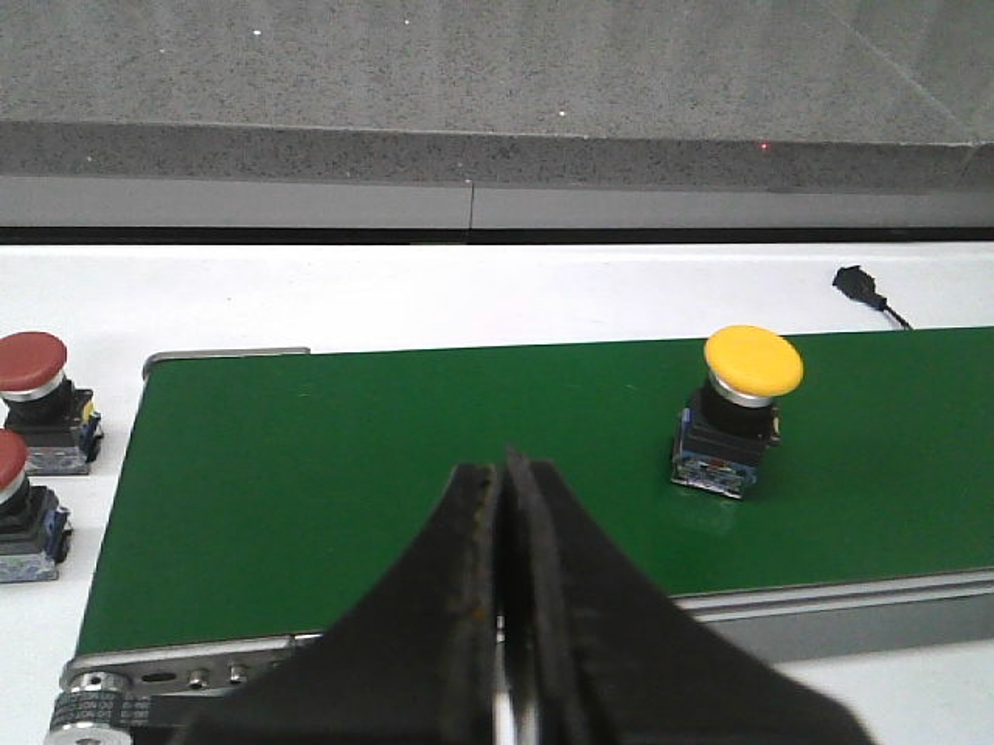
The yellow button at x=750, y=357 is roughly 3.7cm across.
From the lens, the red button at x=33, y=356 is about 36.2cm away.
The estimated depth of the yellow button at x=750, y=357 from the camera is 31.2cm.
